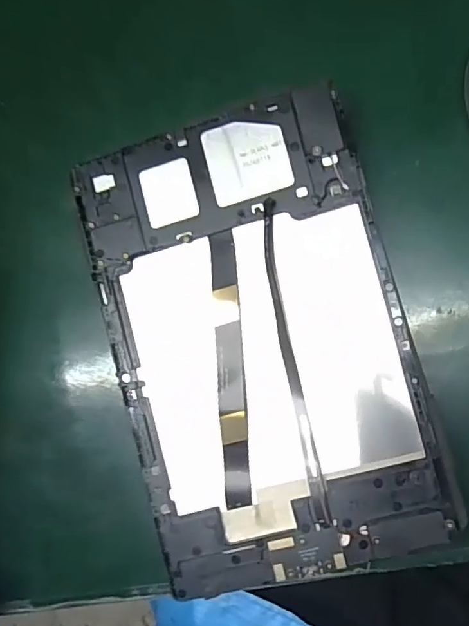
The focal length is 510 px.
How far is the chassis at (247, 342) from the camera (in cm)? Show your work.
Edge pixels: (195, 122), (324, 575)
True span ~ 24.6 cm
Span in pixels = sqrt((324 - 195)**2 + (575 - 122)**2) = 471 px
Depth = focal length * true span / span in pixels = 510 * 24.6 / 471 = 26.6 cm
